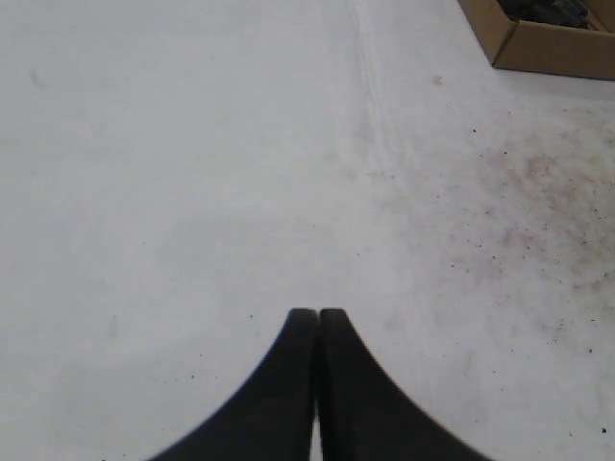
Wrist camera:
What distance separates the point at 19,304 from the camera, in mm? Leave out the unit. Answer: 197
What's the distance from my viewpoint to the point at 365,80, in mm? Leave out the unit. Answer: 341
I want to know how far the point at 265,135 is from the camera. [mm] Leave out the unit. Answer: 286
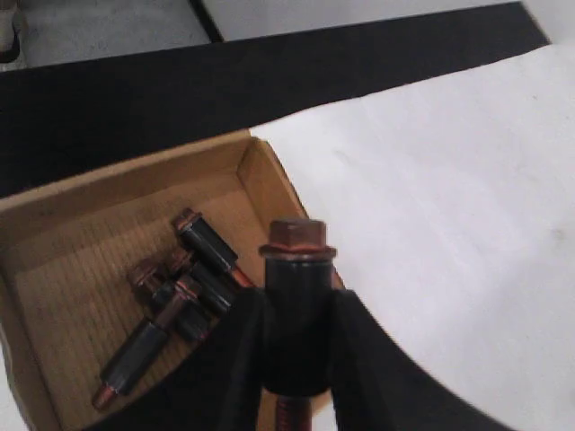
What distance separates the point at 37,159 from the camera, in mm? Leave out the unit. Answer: 276
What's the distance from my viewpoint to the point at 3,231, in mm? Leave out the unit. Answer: 226
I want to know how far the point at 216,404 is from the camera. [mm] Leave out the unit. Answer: 66
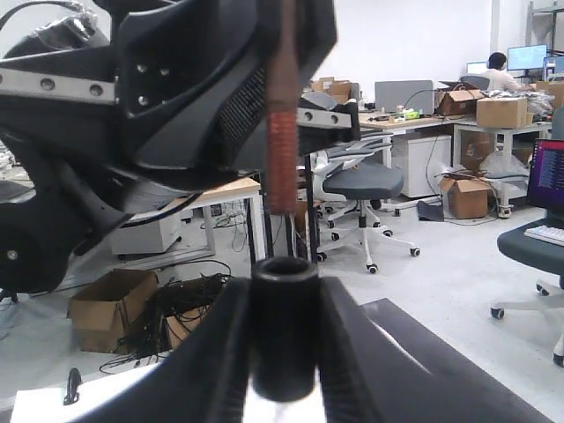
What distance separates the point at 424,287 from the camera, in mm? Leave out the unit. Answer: 2365
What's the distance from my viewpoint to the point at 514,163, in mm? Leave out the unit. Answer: 3279
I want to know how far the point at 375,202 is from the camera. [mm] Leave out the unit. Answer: 2805
